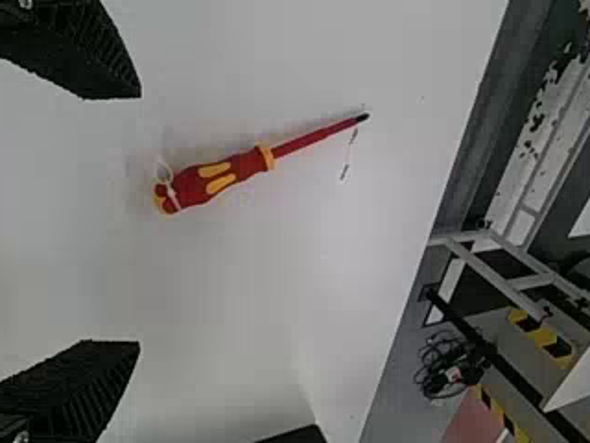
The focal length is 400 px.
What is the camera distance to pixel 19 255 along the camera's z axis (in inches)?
12.20

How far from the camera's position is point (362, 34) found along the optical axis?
0.327 metres

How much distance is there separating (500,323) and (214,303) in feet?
7.868

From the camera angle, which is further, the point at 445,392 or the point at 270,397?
the point at 445,392

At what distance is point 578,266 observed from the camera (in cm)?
237.2

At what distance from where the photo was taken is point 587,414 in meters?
1.971

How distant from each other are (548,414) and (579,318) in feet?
2.995

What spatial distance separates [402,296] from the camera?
538 millimetres

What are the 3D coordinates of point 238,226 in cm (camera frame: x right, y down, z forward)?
(-5.3, 0.4, 37.7)

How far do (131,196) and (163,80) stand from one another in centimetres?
9.6

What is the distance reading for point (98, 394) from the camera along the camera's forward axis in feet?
0.446

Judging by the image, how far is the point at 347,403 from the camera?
2.060ft

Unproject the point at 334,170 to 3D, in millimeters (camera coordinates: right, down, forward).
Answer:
(38, -49, 388)

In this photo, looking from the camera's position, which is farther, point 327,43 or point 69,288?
point 69,288

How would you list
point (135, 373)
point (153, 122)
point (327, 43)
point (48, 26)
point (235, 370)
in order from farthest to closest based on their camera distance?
point (235, 370) → point (135, 373) → point (327, 43) → point (153, 122) → point (48, 26)

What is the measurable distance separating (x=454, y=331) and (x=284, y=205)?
2.093m

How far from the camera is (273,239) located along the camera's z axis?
402mm

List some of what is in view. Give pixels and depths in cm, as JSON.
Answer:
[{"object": "screwdriver", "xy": [218, 176], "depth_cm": 31.4}]
